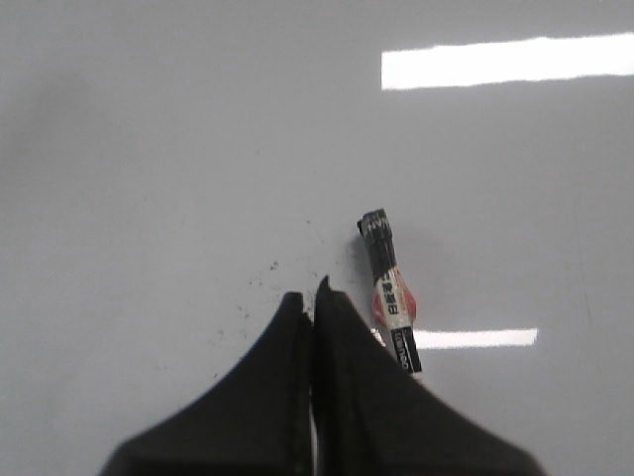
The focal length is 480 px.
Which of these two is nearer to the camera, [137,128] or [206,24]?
[137,128]

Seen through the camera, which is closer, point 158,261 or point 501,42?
point 158,261

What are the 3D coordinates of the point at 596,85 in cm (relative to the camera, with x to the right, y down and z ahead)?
(22.1, -10.3, 38.8)

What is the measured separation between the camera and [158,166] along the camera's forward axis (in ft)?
1.25

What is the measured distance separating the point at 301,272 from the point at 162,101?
182mm

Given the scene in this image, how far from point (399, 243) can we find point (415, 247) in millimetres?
12

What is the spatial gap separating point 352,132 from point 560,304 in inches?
7.70

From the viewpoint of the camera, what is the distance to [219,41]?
1.352 ft

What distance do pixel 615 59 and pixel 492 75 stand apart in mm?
100

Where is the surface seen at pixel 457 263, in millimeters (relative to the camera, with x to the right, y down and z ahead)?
(101, 34, 351)

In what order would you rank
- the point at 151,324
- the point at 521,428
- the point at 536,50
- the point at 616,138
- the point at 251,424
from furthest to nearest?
the point at 536,50, the point at 616,138, the point at 151,324, the point at 521,428, the point at 251,424

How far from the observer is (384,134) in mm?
383

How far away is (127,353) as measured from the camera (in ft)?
1.11

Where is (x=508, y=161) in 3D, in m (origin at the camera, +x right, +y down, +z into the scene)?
(0.146, -0.042, 0.373)

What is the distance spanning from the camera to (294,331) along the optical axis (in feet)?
0.33

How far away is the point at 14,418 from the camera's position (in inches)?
12.93

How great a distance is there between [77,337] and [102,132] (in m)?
0.16

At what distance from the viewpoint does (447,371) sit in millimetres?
329

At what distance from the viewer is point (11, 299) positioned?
352 millimetres

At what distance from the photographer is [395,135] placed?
382 millimetres

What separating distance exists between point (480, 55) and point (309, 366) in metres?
0.36

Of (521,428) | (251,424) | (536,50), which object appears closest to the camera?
(251,424)

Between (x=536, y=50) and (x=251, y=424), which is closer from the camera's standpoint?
(x=251, y=424)
